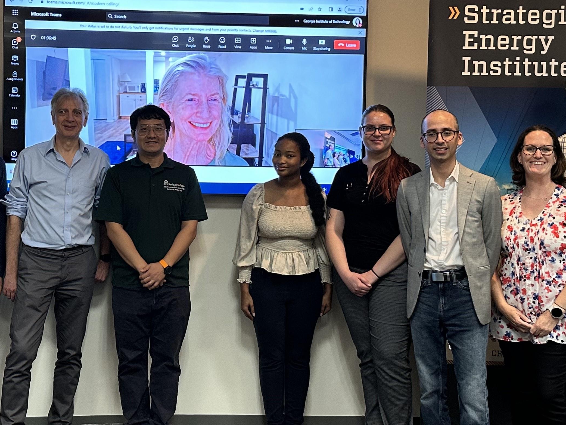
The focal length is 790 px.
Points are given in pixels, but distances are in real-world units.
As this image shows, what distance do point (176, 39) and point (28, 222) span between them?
3.85ft

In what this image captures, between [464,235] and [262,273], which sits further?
[262,273]

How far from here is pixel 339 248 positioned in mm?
3666

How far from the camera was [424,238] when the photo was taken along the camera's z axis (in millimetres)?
3299

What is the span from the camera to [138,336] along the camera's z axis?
3.73 m

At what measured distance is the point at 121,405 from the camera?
13.2 ft

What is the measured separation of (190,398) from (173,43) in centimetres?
183

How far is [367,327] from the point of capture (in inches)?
148

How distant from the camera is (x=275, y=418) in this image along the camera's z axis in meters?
3.92

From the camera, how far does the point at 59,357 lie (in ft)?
12.3

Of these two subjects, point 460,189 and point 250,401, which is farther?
point 250,401

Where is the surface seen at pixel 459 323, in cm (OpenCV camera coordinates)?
(70, 44, 330)

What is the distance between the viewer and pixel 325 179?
403 centimetres

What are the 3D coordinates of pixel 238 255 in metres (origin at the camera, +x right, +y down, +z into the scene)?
(-0.22, 0.21, 3.90)

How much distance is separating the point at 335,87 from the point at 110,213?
1.32 meters

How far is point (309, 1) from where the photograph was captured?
3.99 metres

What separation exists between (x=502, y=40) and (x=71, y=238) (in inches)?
87.3

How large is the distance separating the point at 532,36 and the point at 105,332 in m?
2.55

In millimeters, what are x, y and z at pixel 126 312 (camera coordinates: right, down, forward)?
(-739, 471, 3694)

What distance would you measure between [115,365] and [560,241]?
7.29 ft

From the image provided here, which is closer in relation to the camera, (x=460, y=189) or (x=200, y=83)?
(x=460, y=189)
